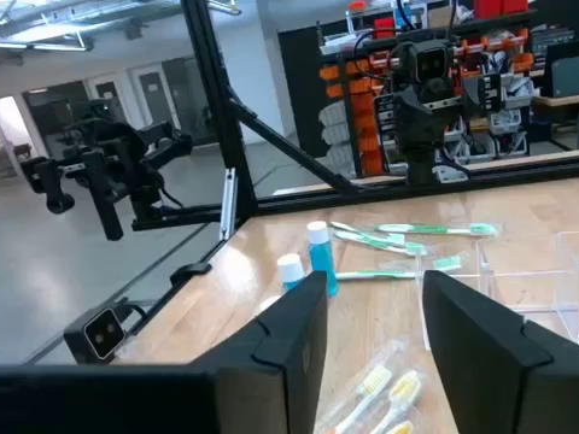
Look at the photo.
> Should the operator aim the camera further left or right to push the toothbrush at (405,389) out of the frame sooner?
left
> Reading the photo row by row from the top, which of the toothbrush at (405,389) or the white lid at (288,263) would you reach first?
the white lid
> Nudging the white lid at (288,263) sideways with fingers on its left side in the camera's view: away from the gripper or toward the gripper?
toward the gripper
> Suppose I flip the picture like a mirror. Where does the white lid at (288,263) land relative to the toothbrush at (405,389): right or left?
right
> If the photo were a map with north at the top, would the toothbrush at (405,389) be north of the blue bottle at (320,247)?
no
